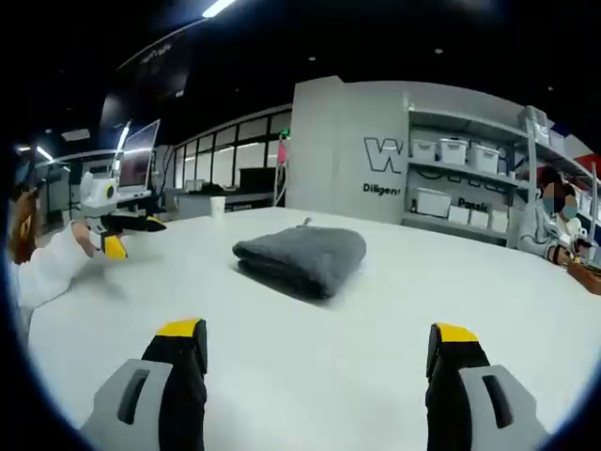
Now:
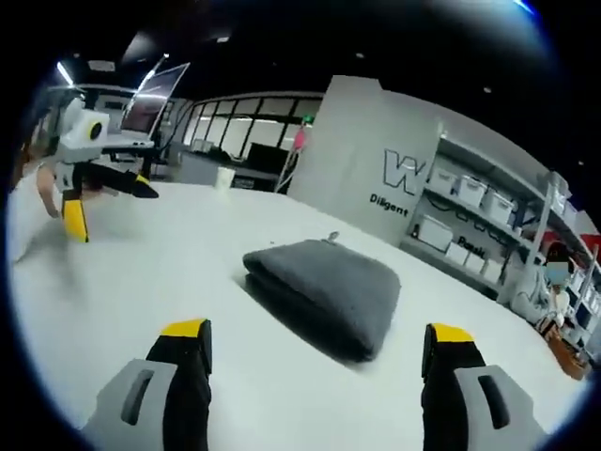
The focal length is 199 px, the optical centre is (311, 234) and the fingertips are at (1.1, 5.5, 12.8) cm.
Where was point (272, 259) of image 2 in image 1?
[251, 243]
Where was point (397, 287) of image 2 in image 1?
[361, 243]
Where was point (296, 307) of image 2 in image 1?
[273, 271]
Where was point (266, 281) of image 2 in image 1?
[252, 261]
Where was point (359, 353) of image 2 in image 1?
[323, 291]
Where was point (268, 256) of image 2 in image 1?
[250, 243]
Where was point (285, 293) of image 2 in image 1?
[266, 265]
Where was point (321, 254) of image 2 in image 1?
[294, 233]
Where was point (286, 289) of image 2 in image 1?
[267, 262]
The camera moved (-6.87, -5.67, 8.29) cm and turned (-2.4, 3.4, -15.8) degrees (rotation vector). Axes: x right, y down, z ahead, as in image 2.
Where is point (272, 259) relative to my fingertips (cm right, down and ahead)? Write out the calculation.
Same point in image 1: (251, 243)
Lens distortion: small
Corrected for the turn = (251, 243) rotated by (2.4, -3.4, 15.8) degrees = (239, 216)
Shift in y = 216 - 259 = -43 px
Pixels from centre = 216 - 234 = -18 px
Depth = (focal length · move down - pixels from centre · move ahead) / shift = (199 · (-5.67) - (-18) · 8.29) / (-43) = (-1128.33 - (-149.22)) / (-43) = -979.11 / (-43) = 22.8 cm
Right of the camera = (x - centre x) · depth / focal length = (272 - 311) · 22.8 / 199 = -4.5 cm
Down from the camera = (y - centre y) · depth / focal length = (259 - 234) · 22.8 / 199 = 2.9 cm
Offset = (right, down, depth) - fingertips = (-4.5, 2.9, 22.8) - (1.1, 5.5, 12.8) = (-5.6, -2.6, 10.0) cm
Between the fingers? no
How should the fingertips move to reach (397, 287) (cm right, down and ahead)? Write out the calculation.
Same point in image 1: (361, 243)
Lens distortion: too large to triangulate
Depth ≈ 26.2 cm
Right of the camera ≈ 12.4 cm
Down from the camera ≈ 7.7 cm
Offset = (right, down, depth) - fingertips = (12.4, 7.7, 26.2) - (1.1, 5.5, 12.8) = (11.3, 2.2, 13.4) cm
Between the fingers? no
